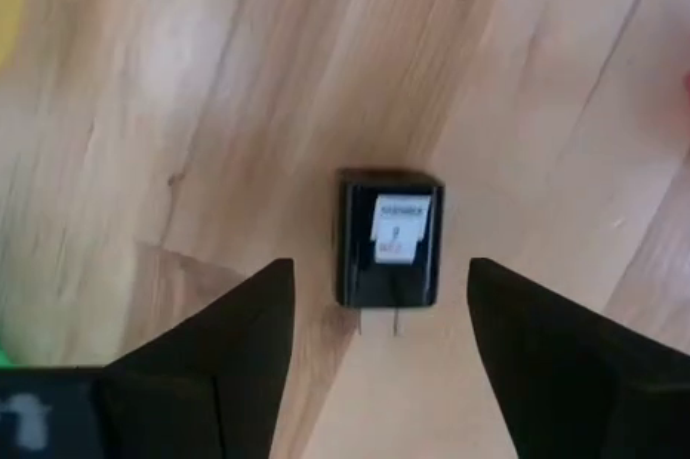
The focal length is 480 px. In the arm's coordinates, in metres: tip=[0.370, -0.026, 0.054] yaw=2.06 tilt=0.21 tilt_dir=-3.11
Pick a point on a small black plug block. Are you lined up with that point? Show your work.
Small black plug block: at (387, 240)
Spot straight below the gripper: (368, 248)
Error right in the image ≈ 0.006 m
Error up in the image ≈ 0.003 m
Image right, in the arm's axes = (cos(yaw), sin(yaw)) = (cos(2.06), sin(2.06)) = (-0.470, 0.883)
Image up, in the arm's axes = (-sin(yaw), cos(yaw)) = (-0.883, -0.470)
Move = error right * image right + error up * image up = 0.006 * (-0.470, 0.883) + 0.003 * (-0.883, -0.470) = (-0.005, 0.004) m
New position = tip + move = (0.370, -0.026) + (-0.005, 0.004) = (0.365, -0.022) m
Length of the move = sqrt((-0.005)^2 + 0.004^2) = 0.006 m
Lined up (within 0.02 m)? 0.006 < 0.02, so yes
